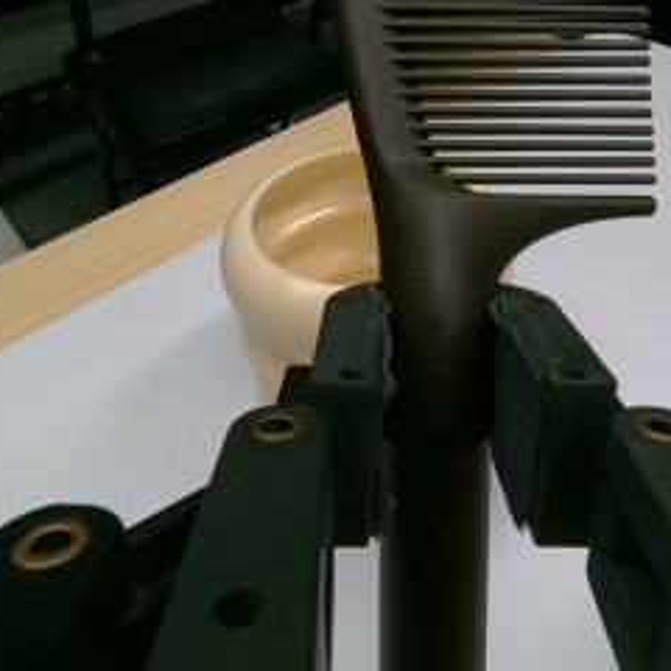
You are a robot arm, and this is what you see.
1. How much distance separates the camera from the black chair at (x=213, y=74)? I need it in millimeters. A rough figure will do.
1005 mm
